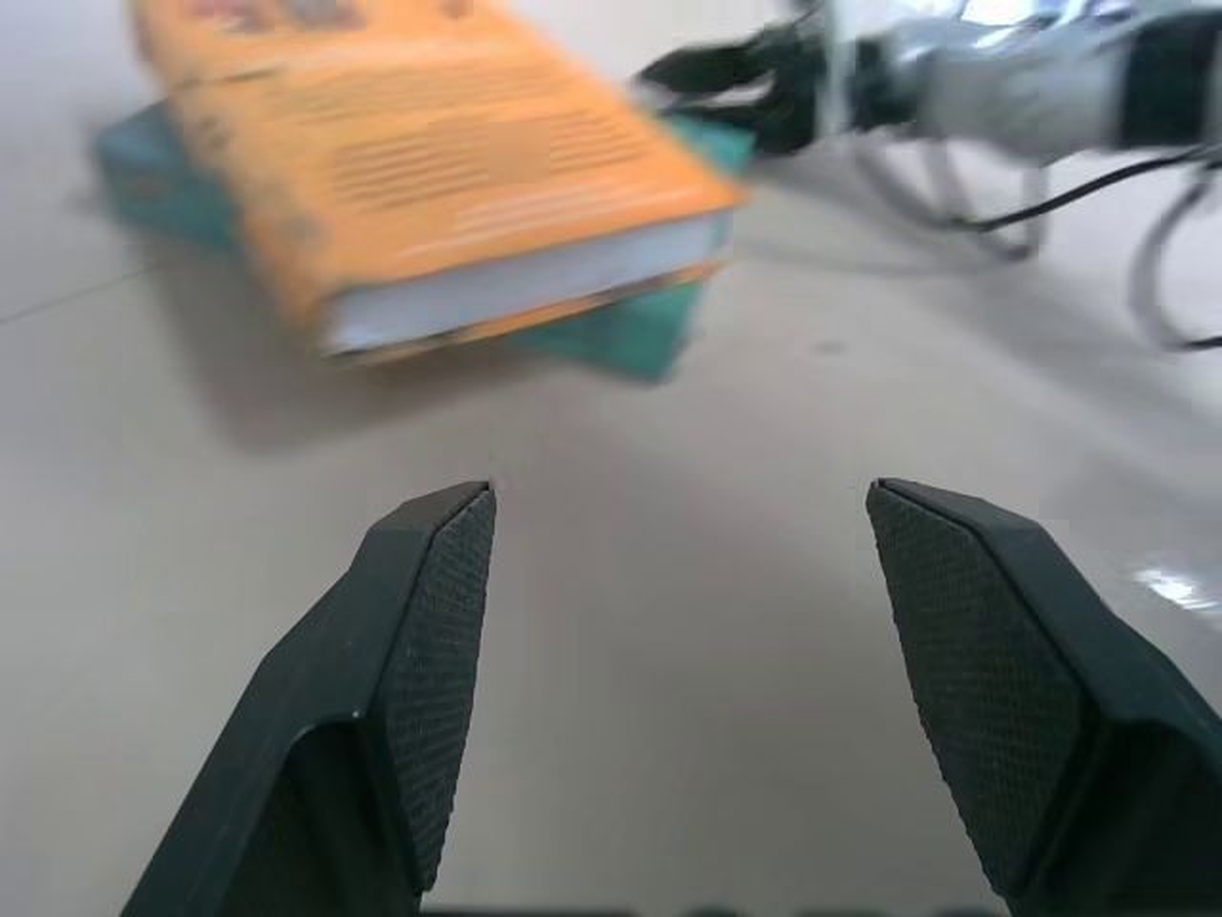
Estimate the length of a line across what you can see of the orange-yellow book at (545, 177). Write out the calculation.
Physical size ~ 16.8 cm
Endpoints: (222, 177), (720, 177)
Size in the image = 720 - 222 = 498 px
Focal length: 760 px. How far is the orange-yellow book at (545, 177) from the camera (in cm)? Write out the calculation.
Depth = focal length * physical size / size in the image = 760 * 16.8 / 498 = 25.6 cm
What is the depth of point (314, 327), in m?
0.211
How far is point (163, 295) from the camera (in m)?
0.262
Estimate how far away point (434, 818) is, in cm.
7.2
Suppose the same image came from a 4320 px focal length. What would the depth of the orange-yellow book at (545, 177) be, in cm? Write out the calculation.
Depth = focal length * physical size / size in the image = 4320 * 16.8 / 498 = 145.7 cm
